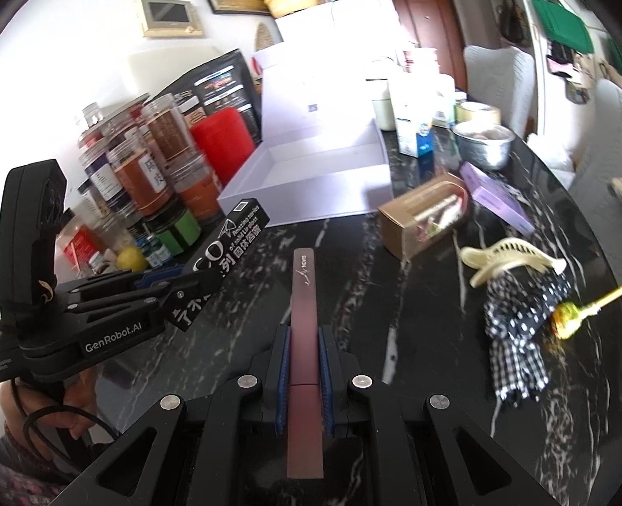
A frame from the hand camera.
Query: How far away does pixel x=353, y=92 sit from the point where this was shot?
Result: ~41.6 cm
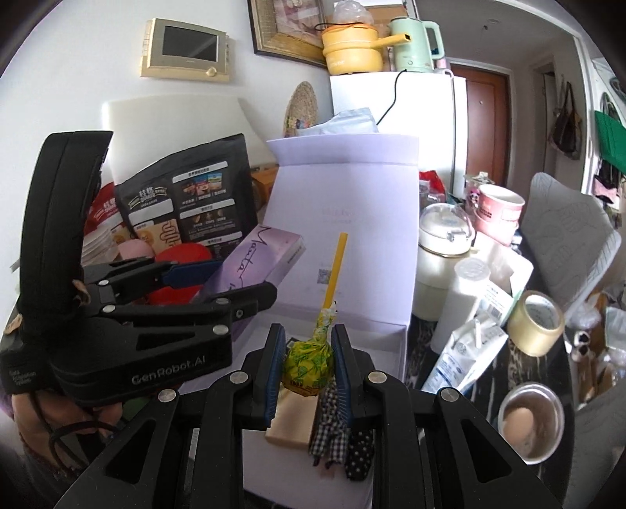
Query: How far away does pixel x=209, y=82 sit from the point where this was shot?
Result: ~40.8 cm
